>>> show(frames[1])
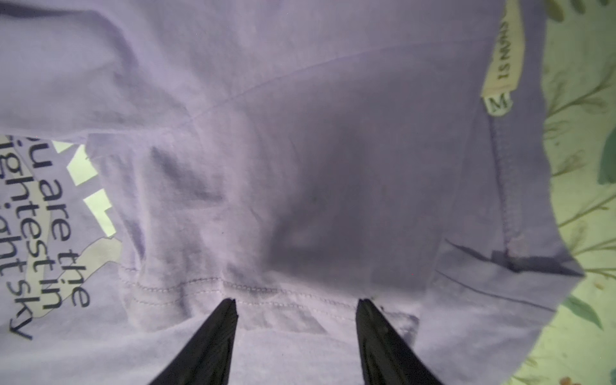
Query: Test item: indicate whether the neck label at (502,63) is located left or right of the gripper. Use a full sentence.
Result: Horizontally, the neck label at (502,63) is offset from the gripper to the right.
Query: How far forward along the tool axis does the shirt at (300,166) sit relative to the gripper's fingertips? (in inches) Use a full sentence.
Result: The shirt at (300,166) lies ahead of the gripper tips, along the gripper axis, by 1.5 inches.
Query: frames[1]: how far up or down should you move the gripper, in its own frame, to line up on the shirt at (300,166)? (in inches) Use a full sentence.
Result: In gripper coordinates, the vertical delta from the gripper's pointing axis to the shirt at (300,166) is 1.9 inches up.
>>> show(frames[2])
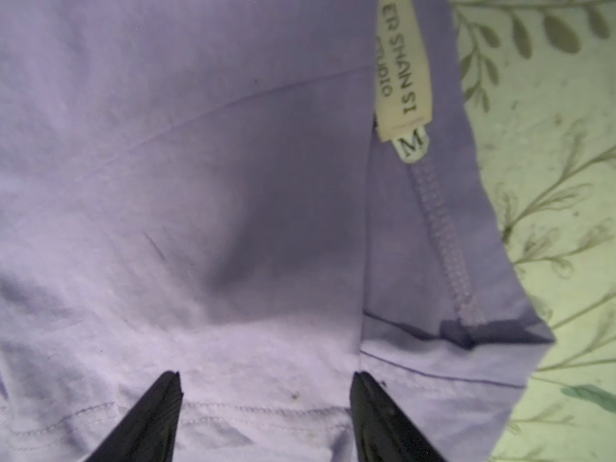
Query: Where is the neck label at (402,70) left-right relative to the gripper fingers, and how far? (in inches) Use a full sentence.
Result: In the left-right direction, the neck label at (402,70) is displaced from the claw by 1.6 inches right.
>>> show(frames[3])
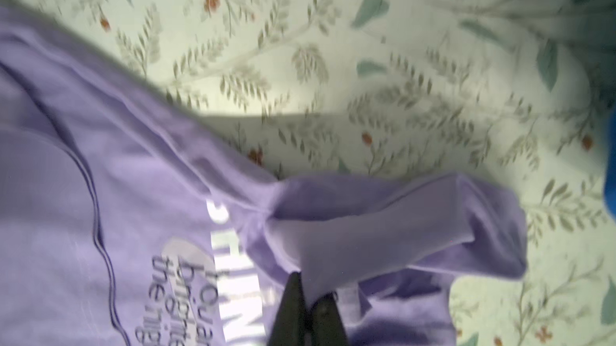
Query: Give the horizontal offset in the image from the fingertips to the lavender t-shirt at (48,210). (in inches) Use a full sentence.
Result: The TCP must translate sideways to align with the lavender t-shirt at (48,210), by 8.2 inches left.
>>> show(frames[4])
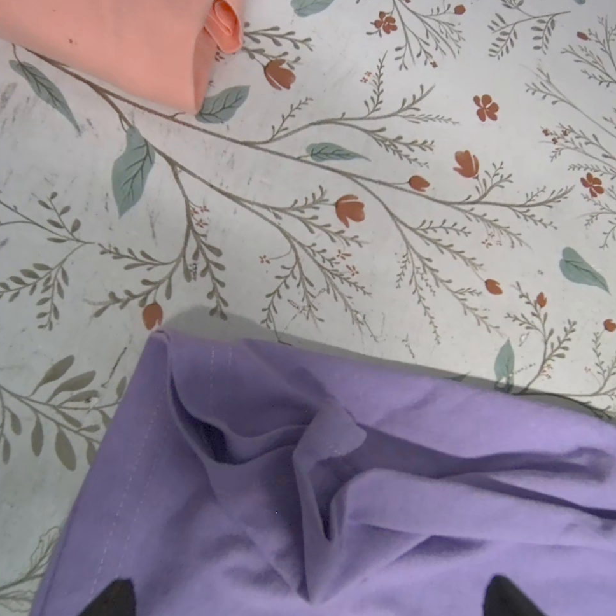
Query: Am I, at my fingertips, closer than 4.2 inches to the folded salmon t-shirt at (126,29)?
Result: no
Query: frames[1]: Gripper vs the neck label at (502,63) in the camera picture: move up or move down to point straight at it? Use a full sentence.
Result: The gripper, to aim squarely at the neck label at (502,63), must move in the image up.
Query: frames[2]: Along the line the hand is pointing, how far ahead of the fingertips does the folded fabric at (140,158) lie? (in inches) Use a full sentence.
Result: Measured along the approach axis, the fingertips are short of the folded fabric at (140,158) by 1.2 inches.
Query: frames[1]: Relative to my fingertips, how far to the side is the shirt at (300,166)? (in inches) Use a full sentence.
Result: The TCP must translate sideways to align with the shirt at (300,166), by 0.1 inches right.
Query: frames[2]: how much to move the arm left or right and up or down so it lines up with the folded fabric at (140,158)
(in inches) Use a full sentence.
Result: The planar move that aligns the end effector with the folded fabric at (140,158) is 1.6 inches left and 2.6 inches up.
